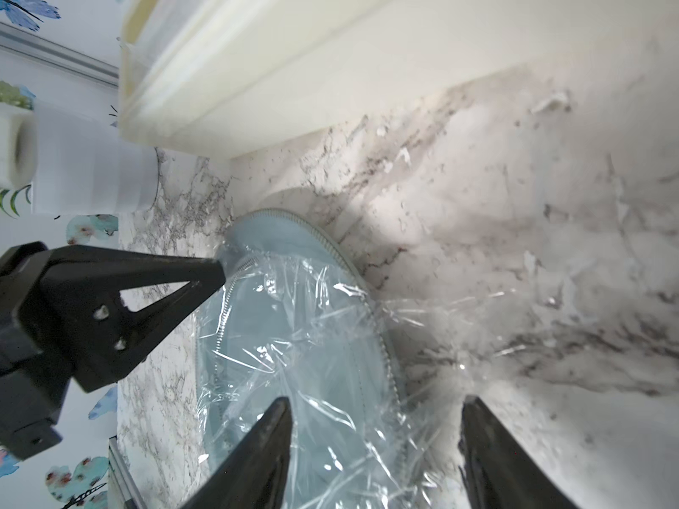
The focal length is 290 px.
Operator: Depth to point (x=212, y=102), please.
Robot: About 5.8 in.
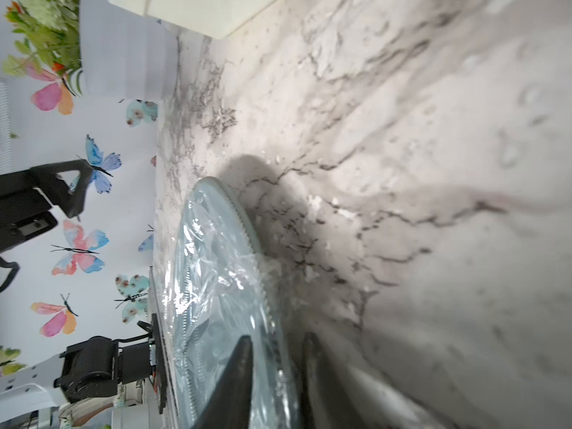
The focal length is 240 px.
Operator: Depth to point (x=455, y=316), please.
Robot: About 2.3 in.
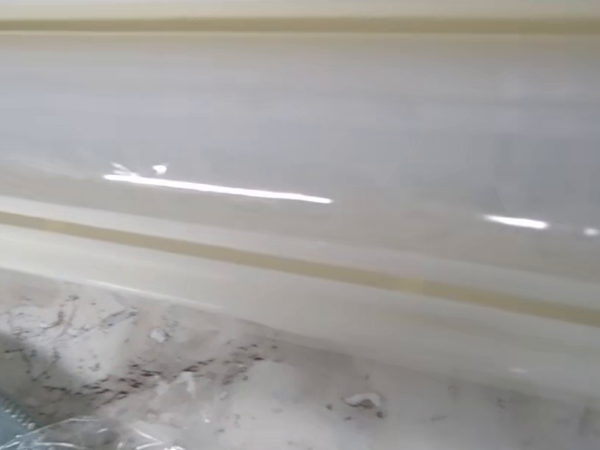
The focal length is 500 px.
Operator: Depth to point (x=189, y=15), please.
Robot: About 5.1 in.
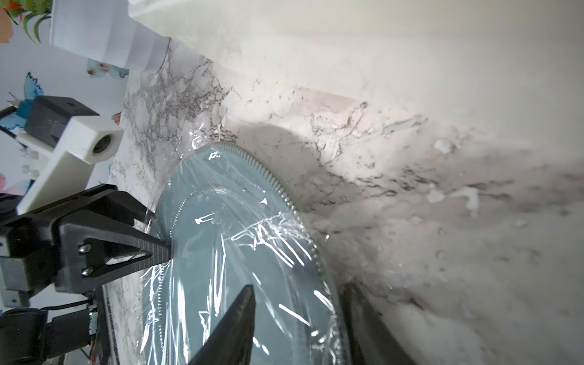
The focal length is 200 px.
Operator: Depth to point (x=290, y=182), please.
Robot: About 5.2 in.
